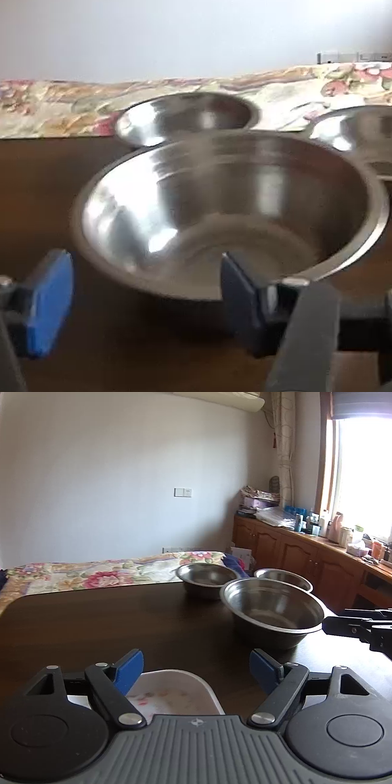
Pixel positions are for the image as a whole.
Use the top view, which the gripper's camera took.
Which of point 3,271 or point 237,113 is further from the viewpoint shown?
point 237,113

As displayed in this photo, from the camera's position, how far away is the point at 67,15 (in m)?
2.041

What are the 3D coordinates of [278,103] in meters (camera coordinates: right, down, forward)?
(0.205, -0.224, 1.200)

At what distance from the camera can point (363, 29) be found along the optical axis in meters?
1.917

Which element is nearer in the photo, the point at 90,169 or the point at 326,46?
the point at 90,169

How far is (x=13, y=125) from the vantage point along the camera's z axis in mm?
1203

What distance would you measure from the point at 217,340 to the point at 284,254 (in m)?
0.079

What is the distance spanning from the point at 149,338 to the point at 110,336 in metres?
0.021

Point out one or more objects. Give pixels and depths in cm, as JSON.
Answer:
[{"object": "small bowl", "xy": [187, 119], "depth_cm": 44.0}, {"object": "large bowl", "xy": [231, 217], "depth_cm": 32.9}]

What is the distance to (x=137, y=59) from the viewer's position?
2.111 meters

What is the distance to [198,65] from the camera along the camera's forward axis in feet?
6.866

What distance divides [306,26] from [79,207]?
1.892m

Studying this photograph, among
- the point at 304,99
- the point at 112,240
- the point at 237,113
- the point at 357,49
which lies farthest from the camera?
the point at 357,49

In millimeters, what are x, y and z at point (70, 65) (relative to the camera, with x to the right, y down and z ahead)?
(-568, -589, 2157)

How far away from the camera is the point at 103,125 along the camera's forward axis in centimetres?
118.5

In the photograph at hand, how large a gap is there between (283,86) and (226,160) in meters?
1.014

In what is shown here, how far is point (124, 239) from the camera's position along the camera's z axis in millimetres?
285

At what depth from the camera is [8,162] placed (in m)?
0.456
